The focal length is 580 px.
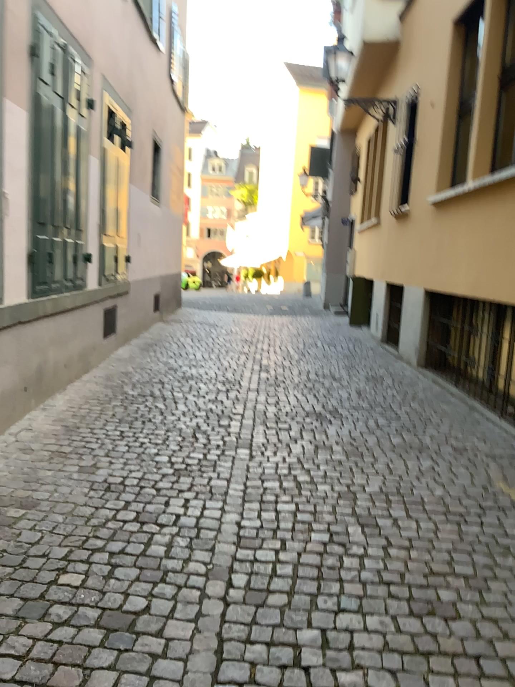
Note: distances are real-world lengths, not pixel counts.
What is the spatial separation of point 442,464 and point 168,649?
254cm

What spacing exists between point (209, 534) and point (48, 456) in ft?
4.33

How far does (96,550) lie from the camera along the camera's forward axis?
2498mm

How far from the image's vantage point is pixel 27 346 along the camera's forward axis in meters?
4.06

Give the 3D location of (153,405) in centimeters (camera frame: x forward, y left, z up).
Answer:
(470, 85, -57)

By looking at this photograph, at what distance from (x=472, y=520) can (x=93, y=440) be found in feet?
7.87

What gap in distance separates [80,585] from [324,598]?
3.13 ft

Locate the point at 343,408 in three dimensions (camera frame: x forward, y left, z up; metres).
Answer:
(4.91, -0.74, -0.61)

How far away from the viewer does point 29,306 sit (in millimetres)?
4031

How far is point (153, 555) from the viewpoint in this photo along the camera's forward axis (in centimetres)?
250

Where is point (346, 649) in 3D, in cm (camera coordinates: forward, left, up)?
(193, -30, -105)

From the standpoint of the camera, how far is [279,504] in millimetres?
3113

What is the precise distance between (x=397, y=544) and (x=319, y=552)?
383mm

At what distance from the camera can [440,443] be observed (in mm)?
4379

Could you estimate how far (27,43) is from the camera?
377 cm

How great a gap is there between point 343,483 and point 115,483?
133 cm

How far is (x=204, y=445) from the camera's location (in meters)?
3.96

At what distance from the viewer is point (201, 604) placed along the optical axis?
2.19 metres
